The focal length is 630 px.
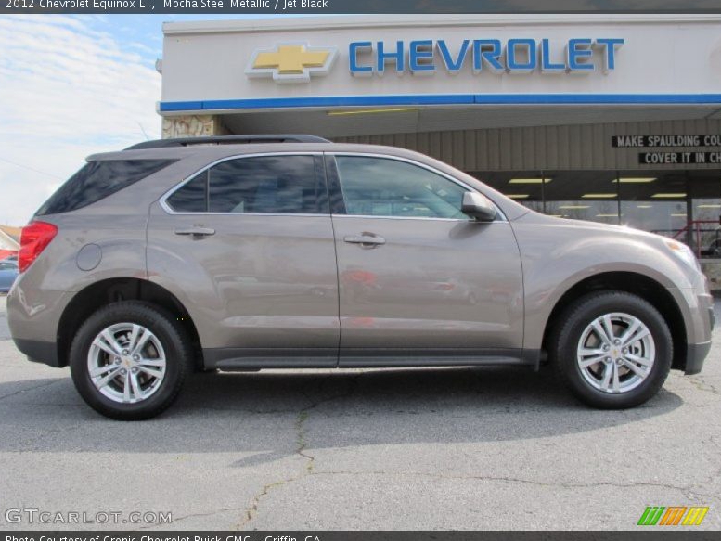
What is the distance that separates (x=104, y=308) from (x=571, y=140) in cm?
1306

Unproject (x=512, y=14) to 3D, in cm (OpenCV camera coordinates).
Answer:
(280, -471, 1160)

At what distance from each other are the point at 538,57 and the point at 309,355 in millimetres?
9306

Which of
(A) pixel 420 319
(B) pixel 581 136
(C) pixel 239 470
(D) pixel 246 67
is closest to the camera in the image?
(C) pixel 239 470

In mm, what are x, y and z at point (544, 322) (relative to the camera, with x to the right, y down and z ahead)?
(1229, 348, 4217)

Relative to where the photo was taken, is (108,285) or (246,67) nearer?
(108,285)

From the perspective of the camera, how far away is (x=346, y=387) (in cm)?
524

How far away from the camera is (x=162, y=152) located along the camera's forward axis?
4.53 meters

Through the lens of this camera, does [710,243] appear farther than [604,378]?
Yes

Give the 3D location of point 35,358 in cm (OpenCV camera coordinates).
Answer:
(-222, 60, 432)

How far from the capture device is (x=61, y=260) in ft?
14.0

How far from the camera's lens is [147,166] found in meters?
4.49

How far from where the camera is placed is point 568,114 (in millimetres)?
13226

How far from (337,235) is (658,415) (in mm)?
2453

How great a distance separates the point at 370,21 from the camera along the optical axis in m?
11.6

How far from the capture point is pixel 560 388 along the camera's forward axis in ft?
16.5

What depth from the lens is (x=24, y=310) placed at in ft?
14.0

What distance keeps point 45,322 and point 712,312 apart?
4.58m

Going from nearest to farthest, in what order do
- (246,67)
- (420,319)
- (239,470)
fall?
(239,470), (420,319), (246,67)

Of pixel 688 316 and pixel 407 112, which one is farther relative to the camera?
pixel 407 112

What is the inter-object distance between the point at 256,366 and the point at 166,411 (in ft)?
2.68

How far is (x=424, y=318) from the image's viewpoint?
418 centimetres

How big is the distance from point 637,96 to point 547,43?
1947mm
